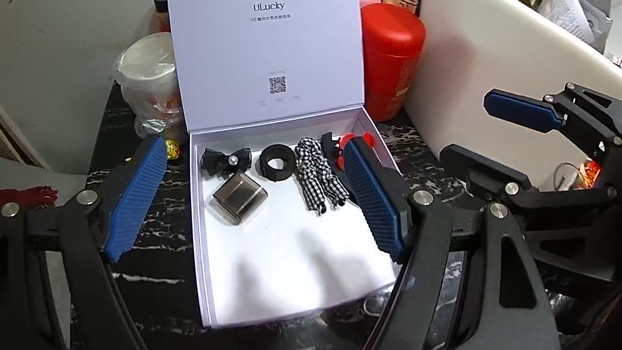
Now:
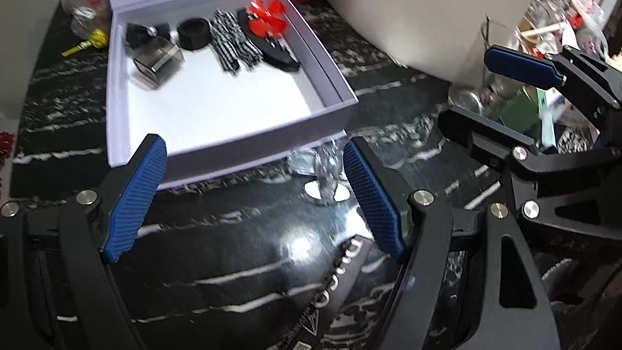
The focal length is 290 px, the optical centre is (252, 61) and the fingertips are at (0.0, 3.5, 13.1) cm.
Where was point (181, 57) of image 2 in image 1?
[265, 192]
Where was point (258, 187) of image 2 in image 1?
[333, 327]
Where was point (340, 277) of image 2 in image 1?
out of view
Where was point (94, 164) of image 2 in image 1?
[170, 294]
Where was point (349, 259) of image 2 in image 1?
out of view
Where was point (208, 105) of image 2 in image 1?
[292, 246]
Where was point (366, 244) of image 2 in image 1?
out of view
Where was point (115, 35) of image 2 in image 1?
[192, 162]
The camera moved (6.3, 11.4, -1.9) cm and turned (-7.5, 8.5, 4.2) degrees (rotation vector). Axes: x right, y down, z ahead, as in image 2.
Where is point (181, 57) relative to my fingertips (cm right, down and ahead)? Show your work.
In image 1: (265, 192)
Lens distortion: too large to triangulate
Estimated depth: about 33.2 cm
Right of the camera: about -8.3 cm
Down from the camera: about -0.6 cm
From the fingertips = (right, down, depth) - fingertips = (-8.3, -0.6, 33.2) - (0.0, 3.5, 13.1) = (-8.3, -4.1, 20.1) cm
Is that point where the fingertips would close? no
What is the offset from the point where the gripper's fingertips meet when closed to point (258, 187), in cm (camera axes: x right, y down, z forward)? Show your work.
In image 1: (333, 327)
Lens distortion: too large to triangulate
Estimated depth: about 24.9 cm
Right of the camera: about 0.5 cm
Down from the camera: about 11.6 cm
From the fingertips = (right, down, depth) - fingertips = (0.5, 11.6, 24.9) - (0.0, 3.5, 13.1) = (0.5, 8.1, 11.8) cm
Is that point where the fingertips would close? no
